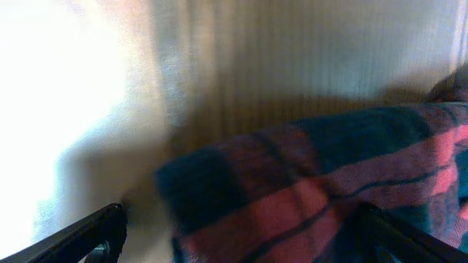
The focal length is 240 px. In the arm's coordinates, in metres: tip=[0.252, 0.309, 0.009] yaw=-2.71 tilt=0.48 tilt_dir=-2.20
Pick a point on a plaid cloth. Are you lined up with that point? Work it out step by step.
Plaid cloth: at (307, 197)
Where the gripper would land: (233, 216)
Offset right in the image ≈ 0.016 m
Offset up in the image ≈ 0.016 m
Image right, in the arm's axes = (cos(yaw), sin(yaw)) = (cos(-2.71), sin(-2.71)) = (-0.908, -0.418)
Image up, in the arm's axes = (-sin(yaw), cos(yaw)) = (0.418, -0.908)
Move = offset right × image right + offset up × image up = 0.016 × (-0.908, -0.418) + 0.016 × (0.418, -0.908) = (-0.008, -0.021) m
Target = tip + move = (0.252, 0.309) + (-0.008, -0.021) = (0.244, 0.288) m
Length of the move = √((-0.008)² + (-0.021)²) = 0.022 m
Lined up (within 0.02 m)? 0.022 ≥ 0.02, so no
